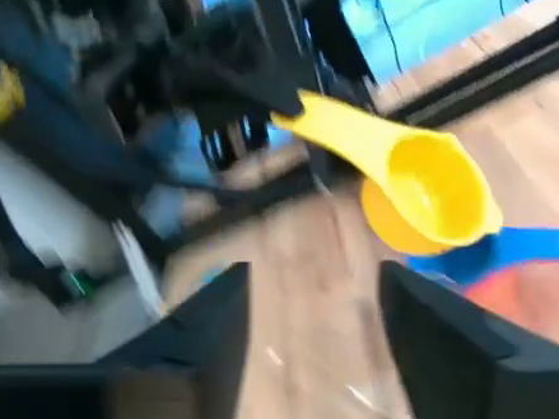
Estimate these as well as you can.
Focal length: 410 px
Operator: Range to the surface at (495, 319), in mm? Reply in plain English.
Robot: In camera coordinates, the surface at (495, 319) has a depth of 74 mm.
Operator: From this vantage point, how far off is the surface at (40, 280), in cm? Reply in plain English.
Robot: The surface at (40, 280) lies at roughly 73.7 cm from the camera.
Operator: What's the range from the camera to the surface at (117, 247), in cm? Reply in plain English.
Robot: From where the picture was taken, the surface at (117, 247) is about 72.0 cm away.
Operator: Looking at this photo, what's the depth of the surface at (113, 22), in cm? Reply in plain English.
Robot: The distance from the camera to the surface at (113, 22) is 25.4 cm.
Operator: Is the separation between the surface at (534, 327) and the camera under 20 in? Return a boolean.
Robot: True
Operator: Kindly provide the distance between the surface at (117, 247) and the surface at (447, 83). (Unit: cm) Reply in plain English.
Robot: The distance from the surface at (117, 247) to the surface at (447, 83) is 59.3 cm.
